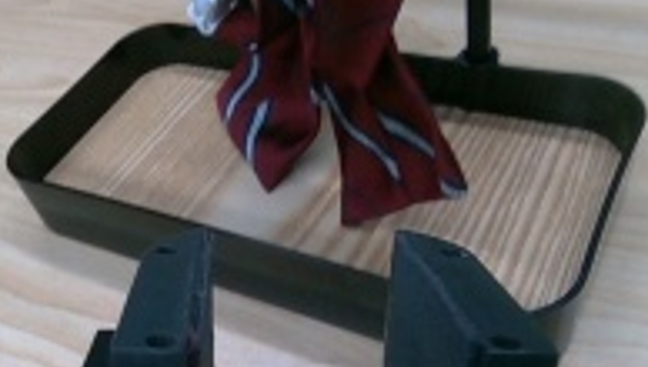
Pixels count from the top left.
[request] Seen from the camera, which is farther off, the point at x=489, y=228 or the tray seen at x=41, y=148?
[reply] tray seen at x=41, y=148
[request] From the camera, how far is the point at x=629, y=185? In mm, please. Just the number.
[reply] 243
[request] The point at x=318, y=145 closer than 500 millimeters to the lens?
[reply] yes
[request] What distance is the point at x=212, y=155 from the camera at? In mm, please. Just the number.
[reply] 271
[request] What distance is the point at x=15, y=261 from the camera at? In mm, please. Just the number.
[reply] 259
